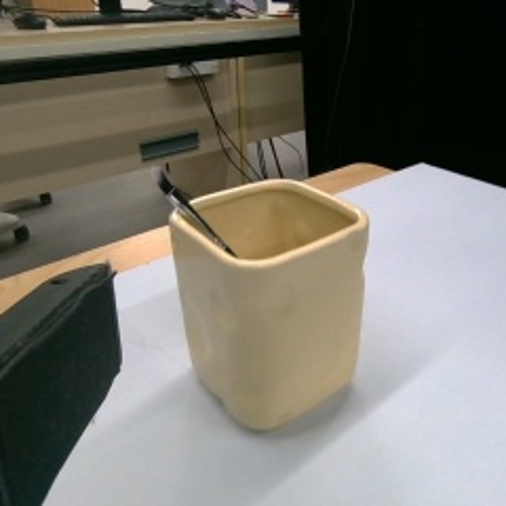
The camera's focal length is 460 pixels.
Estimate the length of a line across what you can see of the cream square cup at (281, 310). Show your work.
Real span ≈ 13.2 cm
Endpoints: (262, 181), (298, 417)
Apparent span = √((298 − 262)² + (417 − 181)²) = 239 px
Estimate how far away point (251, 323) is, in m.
0.20
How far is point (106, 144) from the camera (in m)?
1.37
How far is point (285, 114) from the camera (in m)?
1.72
